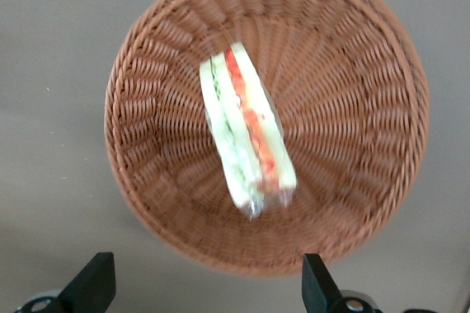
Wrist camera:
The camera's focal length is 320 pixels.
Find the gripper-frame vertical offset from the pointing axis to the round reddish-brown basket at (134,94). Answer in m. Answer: up 0.086 m
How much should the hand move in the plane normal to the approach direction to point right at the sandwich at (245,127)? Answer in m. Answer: right 0.020 m and up 0.060 m
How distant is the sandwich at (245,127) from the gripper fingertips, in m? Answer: 0.106 m
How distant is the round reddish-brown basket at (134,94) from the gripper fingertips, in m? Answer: 0.193 m
